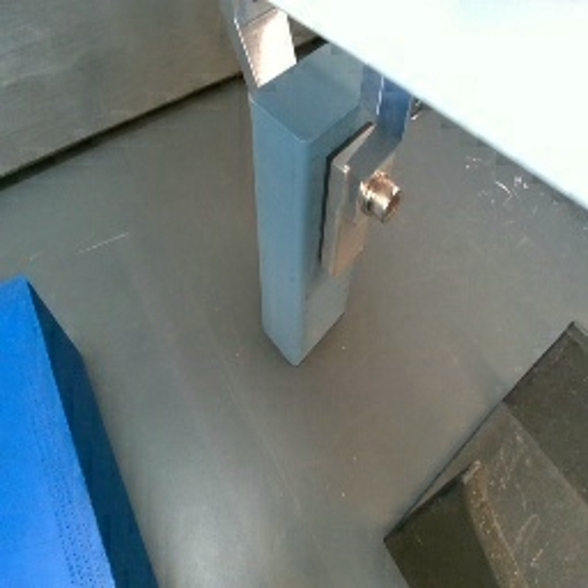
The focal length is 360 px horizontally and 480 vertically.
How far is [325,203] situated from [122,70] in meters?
0.197

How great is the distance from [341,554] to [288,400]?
5.5cm

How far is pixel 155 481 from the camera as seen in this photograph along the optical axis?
0.156 m

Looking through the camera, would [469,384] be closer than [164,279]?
Yes

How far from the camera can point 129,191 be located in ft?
0.763

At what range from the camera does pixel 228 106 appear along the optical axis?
0.903 feet

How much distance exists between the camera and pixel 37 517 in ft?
0.340

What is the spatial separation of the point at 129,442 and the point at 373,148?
0.140m

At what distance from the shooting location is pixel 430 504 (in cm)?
10.8

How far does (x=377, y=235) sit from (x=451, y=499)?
0.479ft

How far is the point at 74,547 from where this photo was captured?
0.330 feet

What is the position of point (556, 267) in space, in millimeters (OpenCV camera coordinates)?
(164, -13, 217)

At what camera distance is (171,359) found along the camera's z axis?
182mm

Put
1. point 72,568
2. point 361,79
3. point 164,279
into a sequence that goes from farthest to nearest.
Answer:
point 164,279, point 361,79, point 72,568

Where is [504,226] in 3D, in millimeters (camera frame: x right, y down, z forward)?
(140, -34, 231)

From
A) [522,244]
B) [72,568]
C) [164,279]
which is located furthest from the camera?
[522,244]

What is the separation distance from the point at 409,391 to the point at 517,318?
0.249ft

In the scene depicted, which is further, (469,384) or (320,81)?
(469,384)

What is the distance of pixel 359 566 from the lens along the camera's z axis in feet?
0.475

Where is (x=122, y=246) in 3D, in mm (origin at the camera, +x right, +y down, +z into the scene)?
(-97, -22, 212)

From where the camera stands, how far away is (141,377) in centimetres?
17.7

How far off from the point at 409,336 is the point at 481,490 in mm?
106
